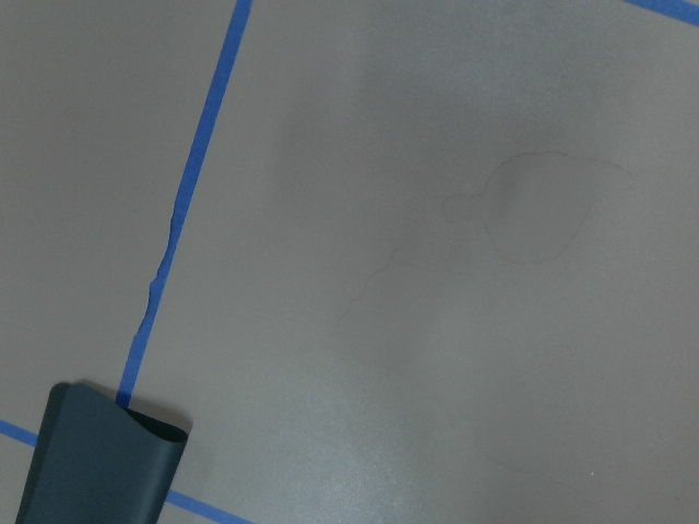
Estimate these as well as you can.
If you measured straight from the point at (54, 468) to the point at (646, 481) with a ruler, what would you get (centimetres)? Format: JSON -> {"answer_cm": 39.7}
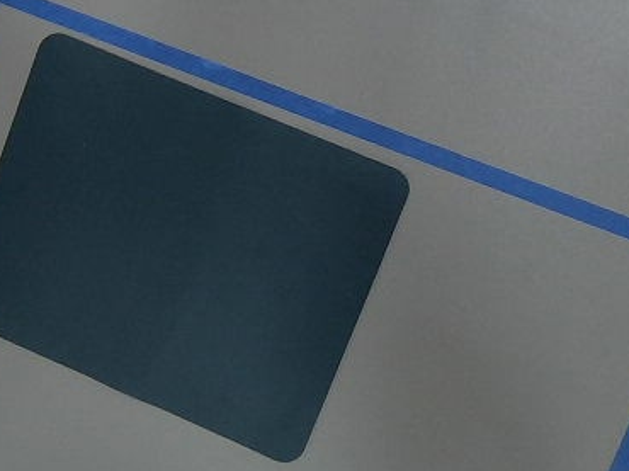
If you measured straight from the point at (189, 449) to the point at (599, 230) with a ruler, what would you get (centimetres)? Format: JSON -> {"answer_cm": 24.1}
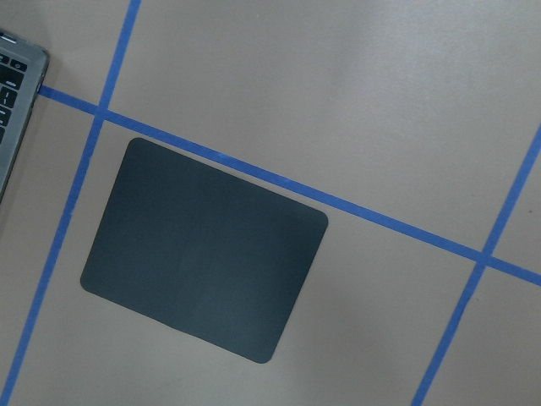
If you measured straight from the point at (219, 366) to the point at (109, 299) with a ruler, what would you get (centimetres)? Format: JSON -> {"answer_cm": 13.1}
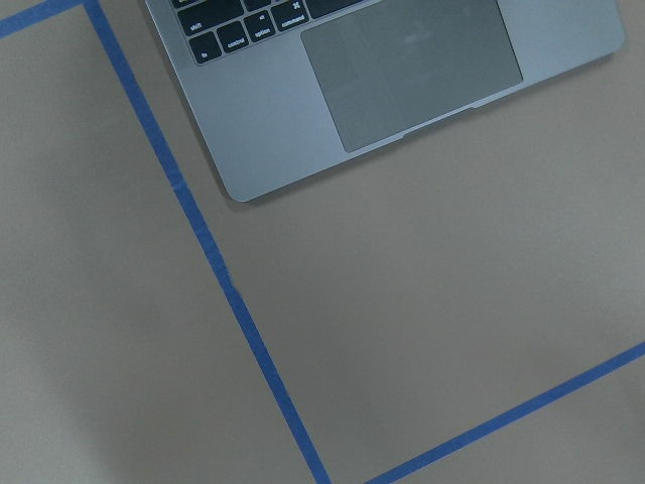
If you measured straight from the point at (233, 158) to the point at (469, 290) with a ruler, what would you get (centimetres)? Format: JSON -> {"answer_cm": 19.5}
